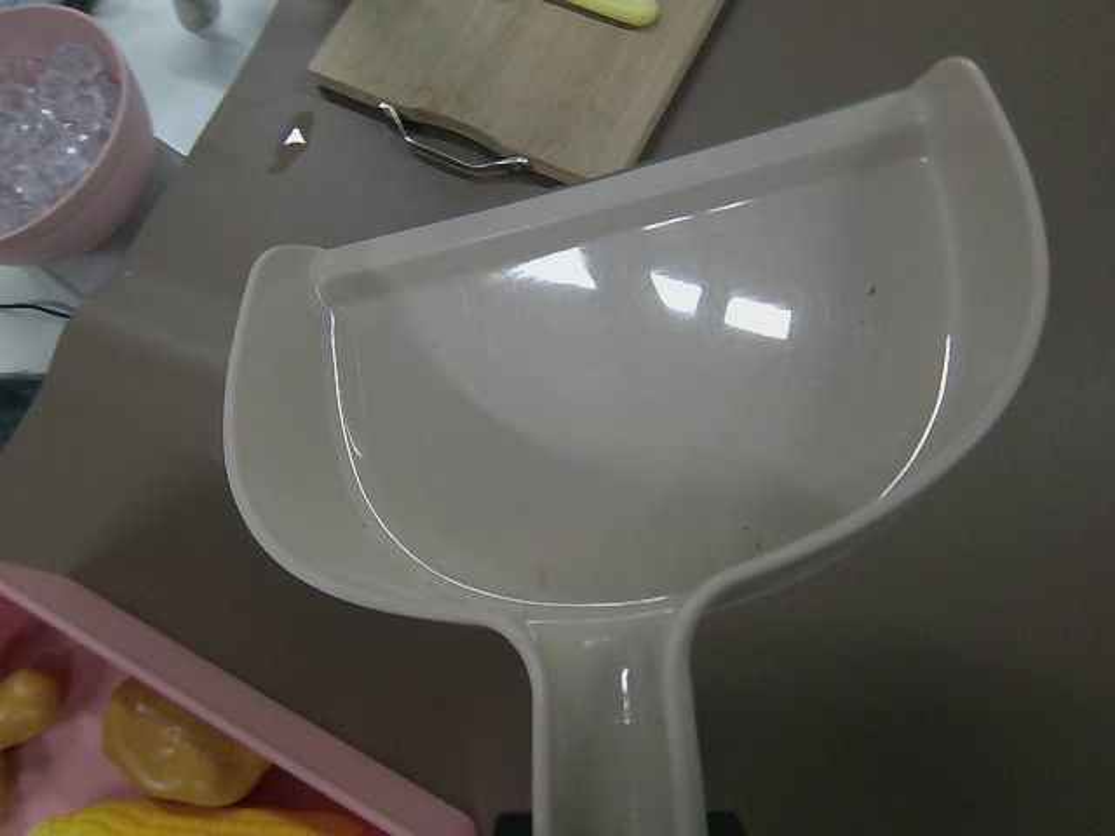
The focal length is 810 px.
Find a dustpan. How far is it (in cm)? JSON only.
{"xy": [575, 418], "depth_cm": 24.5}
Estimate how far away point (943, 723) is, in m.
0.41
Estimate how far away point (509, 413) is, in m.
0.25
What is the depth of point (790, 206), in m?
0.25
